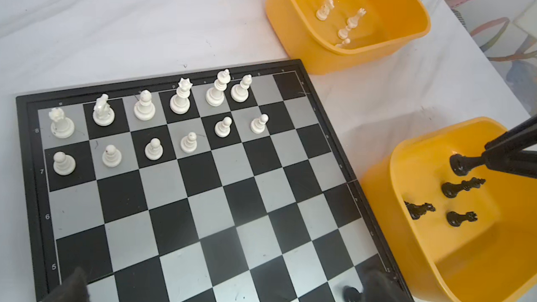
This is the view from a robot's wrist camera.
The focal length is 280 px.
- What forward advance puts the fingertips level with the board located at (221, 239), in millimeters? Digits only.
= 125
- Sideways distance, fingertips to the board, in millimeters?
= left by 3
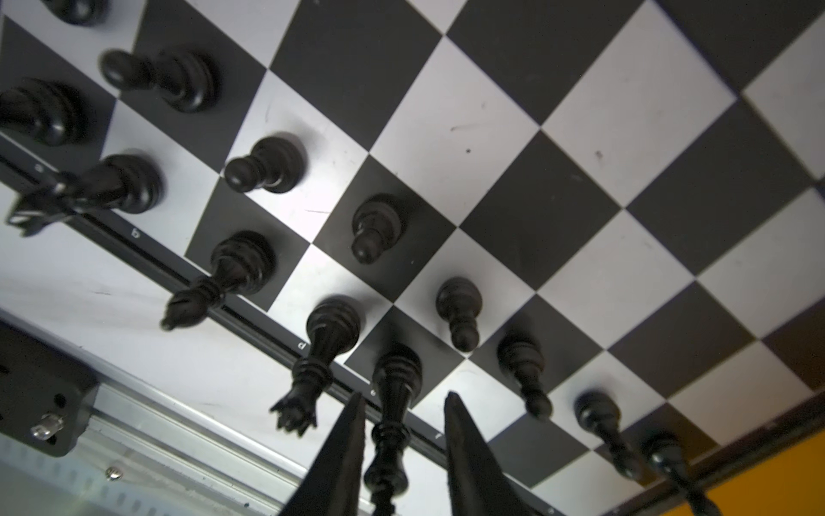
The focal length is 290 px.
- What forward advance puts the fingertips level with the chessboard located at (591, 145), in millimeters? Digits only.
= 24
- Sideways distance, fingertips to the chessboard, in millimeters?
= right by 56
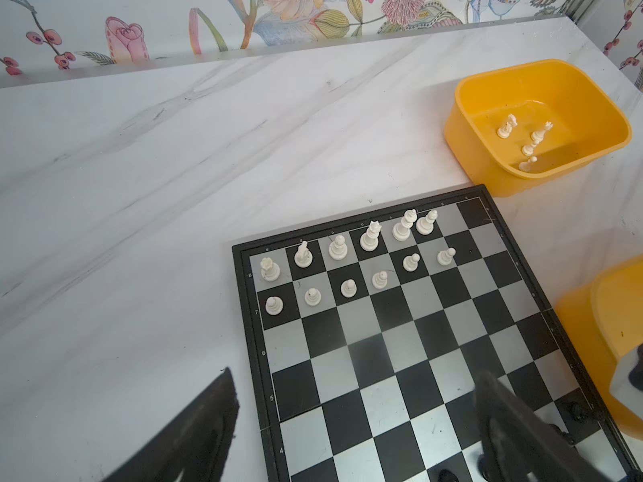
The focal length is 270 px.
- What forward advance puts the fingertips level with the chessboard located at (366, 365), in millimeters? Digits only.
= 113
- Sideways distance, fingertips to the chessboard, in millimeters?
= right by 12
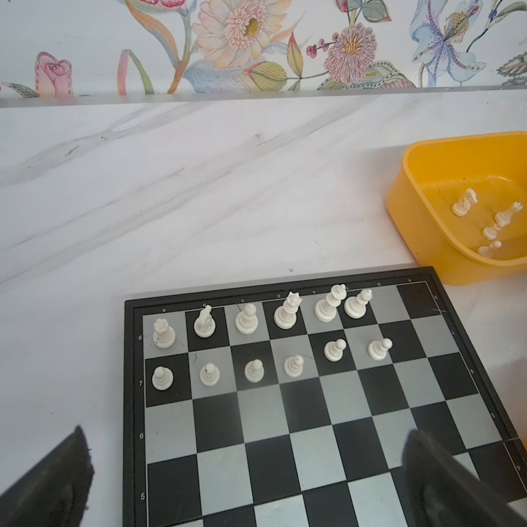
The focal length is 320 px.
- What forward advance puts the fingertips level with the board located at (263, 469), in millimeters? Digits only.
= 86
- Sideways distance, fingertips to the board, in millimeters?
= right by 13
